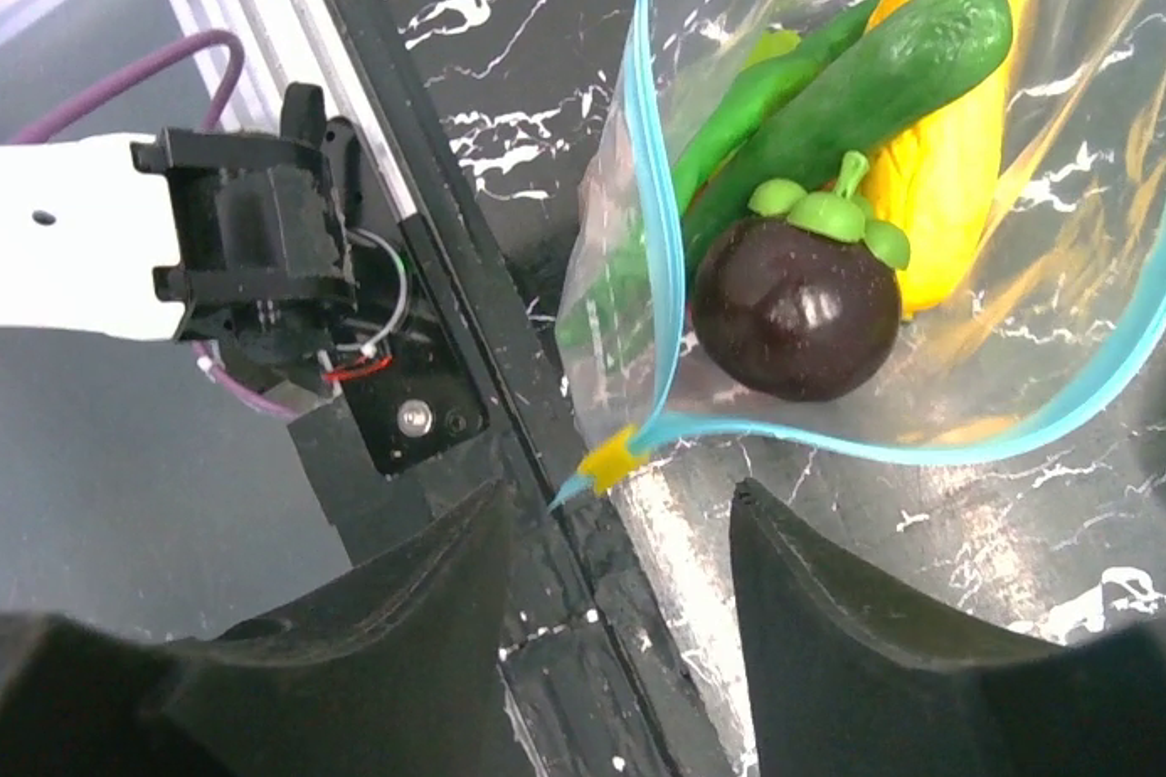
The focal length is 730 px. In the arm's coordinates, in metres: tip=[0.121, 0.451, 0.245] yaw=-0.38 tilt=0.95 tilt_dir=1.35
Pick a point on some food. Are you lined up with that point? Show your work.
Food: at (793, 293)
Where the gripper would land if it went straight down: (717, 459)
Gap right in the image ~ 0.037 m
Gap up in the image ~ 0.050 m
Image right, in the arm's axes = (cos(yaw), sin(yaw)) = (cos(-0.38), sin(-0.38)) = (0.929, -0.371)
Image up, in the arm's axes = (-sin(yaw), cos(yaw)) = (0.371, 0.929)
Move = gap right * image right + gap up * image up = 0.037 * (0.929, -0.371) + 0.050 * (0.371, 0.929) = (0.053, 0.033) m
Target = tip + move = (0.121, 0.451) + (0.053, 0.033) = (0.174, 0.484) m
Length of the move = sqrt(0.053**2 + 0.033**2) = 0.062 m
Lined up (within 0.02 m)? 0.062 >= 0.02, so no
